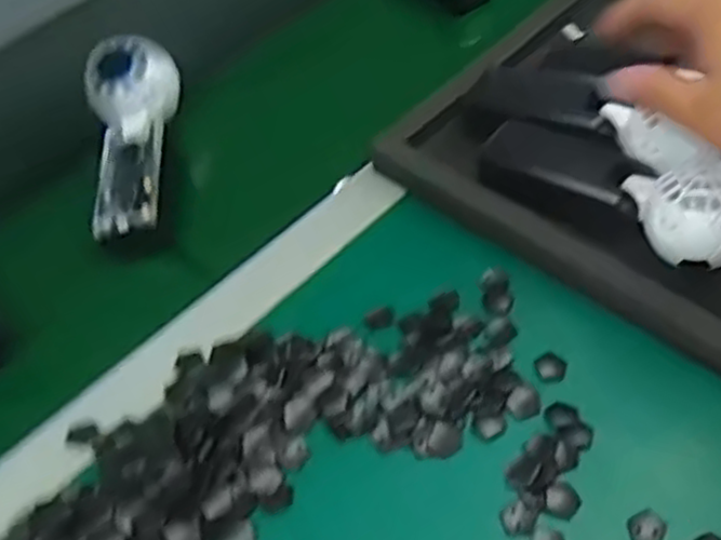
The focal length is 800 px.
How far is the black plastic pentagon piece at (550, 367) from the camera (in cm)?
47.0
